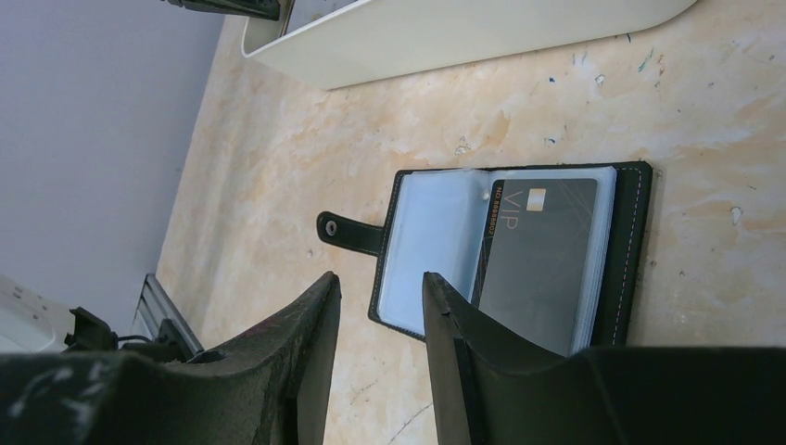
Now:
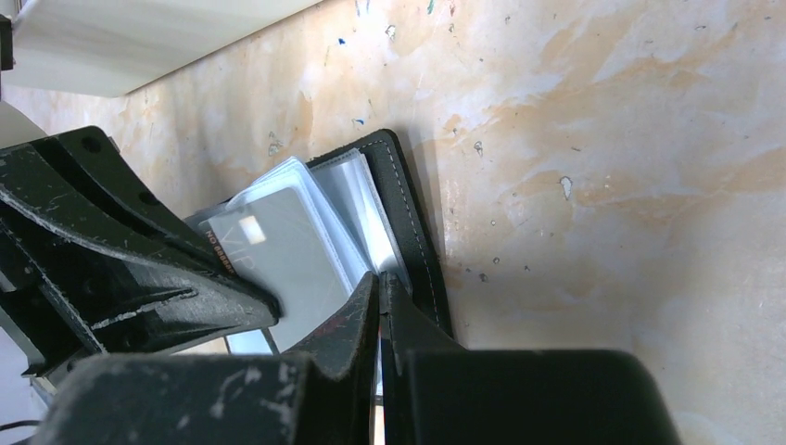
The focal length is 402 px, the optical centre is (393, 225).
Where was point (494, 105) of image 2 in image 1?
[682, 145]
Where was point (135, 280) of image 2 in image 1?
moved
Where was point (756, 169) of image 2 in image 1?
out of view
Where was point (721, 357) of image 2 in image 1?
out of view
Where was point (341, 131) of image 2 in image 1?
[531, 145]
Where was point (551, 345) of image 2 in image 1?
[691, 339]
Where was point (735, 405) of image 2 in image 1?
out of view
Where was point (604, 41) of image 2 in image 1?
out of view
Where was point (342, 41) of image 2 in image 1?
[552, 80]
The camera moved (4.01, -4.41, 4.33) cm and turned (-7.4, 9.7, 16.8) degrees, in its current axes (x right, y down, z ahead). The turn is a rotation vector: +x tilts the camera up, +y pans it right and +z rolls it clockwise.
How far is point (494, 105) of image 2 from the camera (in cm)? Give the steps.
Match in image 1: (682, 145)
Lens distortion: small
Without the rotation = (682, 145) rotated by (7.4, -9.7, -16.8) degrees = (561, 32)
Parallax in y = 32 - 105 = -73 px
Pixels from centre = 32 - 225 = -193 px
Depth = (focal length * move down - pixels from centre * move ahead) / parallax = (402 * (-4.41) - (-193) * 4.33) / (-73) = (-1772.82 - (-835.69)) / (-73) = -937.13 / (-73) = 12.8 cm
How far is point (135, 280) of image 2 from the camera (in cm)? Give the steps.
Match in image 1: it moved, so can't triangulate
Depth ~ 16.9 cm
